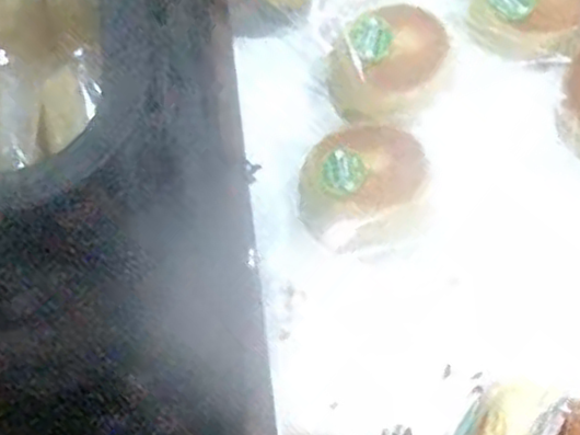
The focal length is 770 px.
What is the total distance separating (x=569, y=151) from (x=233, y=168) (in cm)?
22.0

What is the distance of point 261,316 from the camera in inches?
17.84

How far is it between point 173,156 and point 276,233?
0.274 feet

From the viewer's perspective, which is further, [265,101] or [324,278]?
[265,101]

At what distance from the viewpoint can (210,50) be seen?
562mm

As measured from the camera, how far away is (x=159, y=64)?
523 millimetres

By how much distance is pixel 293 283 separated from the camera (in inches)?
18.84

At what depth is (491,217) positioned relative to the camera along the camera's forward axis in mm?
507

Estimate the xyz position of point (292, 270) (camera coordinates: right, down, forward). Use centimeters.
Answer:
(0.2, 3.3, 48.1)

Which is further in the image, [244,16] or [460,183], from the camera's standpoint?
[244,16]

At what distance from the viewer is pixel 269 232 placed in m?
0.495

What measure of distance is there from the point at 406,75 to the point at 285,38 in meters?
0.097

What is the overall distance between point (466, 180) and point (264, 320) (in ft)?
0.547

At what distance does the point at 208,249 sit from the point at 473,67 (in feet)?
0.760

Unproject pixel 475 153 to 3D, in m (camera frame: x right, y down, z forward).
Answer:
(0.122, -0.041, 0.517)

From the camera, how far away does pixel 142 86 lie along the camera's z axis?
0.475 metres

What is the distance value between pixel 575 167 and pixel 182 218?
261mm

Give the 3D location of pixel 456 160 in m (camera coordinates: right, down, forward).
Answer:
(0.109, -0.036, 0.515)

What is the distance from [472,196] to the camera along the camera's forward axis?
511 mm

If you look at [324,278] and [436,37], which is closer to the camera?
[324,278]

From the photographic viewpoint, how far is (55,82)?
322mm
